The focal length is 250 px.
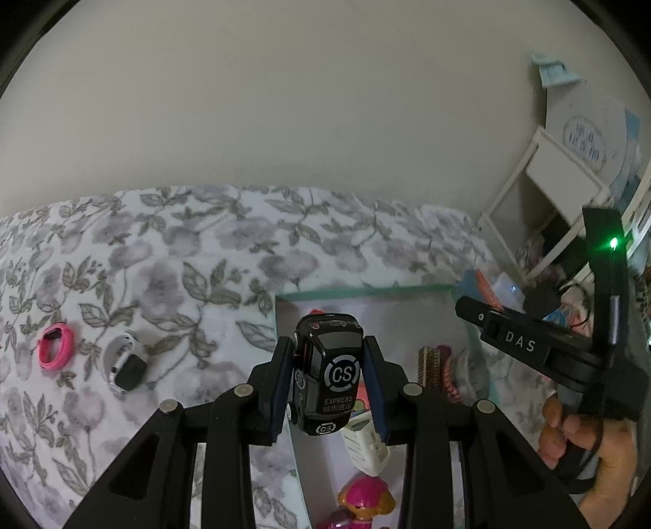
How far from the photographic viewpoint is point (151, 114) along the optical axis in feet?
0.806

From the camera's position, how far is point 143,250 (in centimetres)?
25.7

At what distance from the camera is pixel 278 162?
365 mm

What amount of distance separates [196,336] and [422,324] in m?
0.254

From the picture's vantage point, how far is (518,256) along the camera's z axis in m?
0.638

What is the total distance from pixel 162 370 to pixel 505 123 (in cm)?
66.8

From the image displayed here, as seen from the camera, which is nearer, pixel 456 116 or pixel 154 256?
pixel 154 256

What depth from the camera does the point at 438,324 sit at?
0.949 feet

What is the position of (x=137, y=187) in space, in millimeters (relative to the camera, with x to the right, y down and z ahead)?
(-327, -160, 325)

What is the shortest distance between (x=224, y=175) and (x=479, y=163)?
0.490 m

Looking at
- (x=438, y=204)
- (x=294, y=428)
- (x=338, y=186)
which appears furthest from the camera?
(x=438, y=204)

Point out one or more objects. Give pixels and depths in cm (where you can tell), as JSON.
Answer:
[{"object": "pink band", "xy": [55, 352]}, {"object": "white smartwatch", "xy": [123, 364], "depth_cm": 15.6}, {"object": "floral bedcover", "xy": [183, 265], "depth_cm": 25.8}, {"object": "green-rimmed tray", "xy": [366, 292], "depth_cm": 26.8}, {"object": "black toy car", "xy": [328, 376], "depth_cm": 9.9}]

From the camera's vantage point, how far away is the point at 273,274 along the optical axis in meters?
0.281

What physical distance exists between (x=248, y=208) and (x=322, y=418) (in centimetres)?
30.3

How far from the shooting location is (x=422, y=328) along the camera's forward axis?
0.282m

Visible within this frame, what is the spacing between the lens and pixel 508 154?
0.386m

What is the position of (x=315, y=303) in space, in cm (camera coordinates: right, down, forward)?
(-0.9, 2.5, 26.0)

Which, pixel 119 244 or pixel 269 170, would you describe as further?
pixel 269 170
